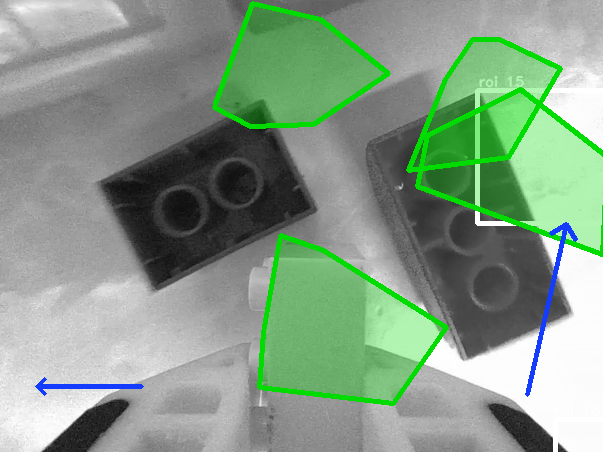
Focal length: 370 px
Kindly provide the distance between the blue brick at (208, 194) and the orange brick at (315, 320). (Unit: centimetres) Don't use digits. Five centimetres.
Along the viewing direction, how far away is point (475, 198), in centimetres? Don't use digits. Ten centimetres.
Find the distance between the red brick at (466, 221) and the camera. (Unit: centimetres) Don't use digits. Ten centimetres.
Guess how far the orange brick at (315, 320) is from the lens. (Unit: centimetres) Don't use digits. Seven centimetres.
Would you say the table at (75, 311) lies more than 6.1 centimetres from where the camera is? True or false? True.
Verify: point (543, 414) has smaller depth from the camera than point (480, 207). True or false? False.
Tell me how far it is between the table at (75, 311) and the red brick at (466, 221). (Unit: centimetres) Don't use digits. Twelve centimetres.
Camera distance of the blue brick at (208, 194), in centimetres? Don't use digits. Ten centimetres.
